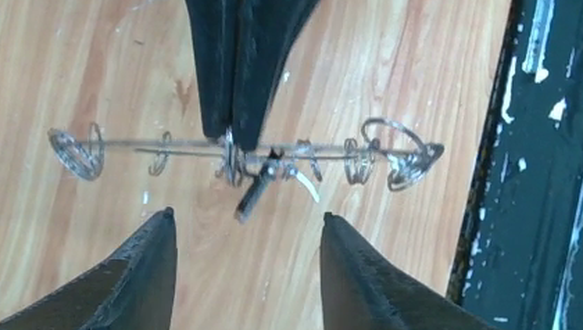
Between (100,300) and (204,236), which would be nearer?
(100,300)

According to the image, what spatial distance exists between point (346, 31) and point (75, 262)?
0.242 metres

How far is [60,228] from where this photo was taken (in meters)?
0.400

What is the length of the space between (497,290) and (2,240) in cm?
33.7

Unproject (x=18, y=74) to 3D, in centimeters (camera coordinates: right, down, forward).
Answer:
(-18.8, -6.3, 40.0)

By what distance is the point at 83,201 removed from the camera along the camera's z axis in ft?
1.315

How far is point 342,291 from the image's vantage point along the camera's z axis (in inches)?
4.76

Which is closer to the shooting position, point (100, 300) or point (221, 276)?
point (100, 300)

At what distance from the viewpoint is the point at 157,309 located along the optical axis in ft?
0.400

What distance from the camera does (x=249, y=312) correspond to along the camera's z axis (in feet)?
1.329

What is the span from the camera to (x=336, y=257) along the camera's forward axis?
127 millimetres

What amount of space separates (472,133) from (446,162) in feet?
0.088

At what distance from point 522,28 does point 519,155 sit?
0.287ft

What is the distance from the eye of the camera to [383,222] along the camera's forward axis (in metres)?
0.410

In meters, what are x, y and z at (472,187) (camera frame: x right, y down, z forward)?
(0.125, 0.016, 0.426)

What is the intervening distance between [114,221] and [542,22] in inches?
12.73

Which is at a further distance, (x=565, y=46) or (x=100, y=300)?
(x=565, y=46)

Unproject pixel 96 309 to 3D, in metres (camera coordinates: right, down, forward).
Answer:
(-0.028, 0.021, 0.084)

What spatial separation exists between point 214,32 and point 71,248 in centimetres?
31.7

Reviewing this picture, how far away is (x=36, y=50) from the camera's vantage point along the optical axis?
1.315 ft

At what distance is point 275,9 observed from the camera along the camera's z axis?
120 millimetres
